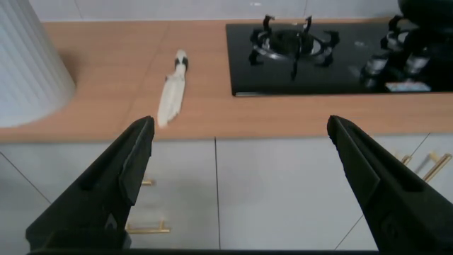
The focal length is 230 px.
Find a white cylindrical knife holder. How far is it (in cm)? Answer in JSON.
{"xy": [26, 65], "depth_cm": 35.2}
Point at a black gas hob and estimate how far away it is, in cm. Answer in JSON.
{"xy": [319, 49], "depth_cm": 59.9}
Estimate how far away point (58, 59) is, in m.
0.411
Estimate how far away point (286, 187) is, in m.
0.547
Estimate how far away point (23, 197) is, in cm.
54.1
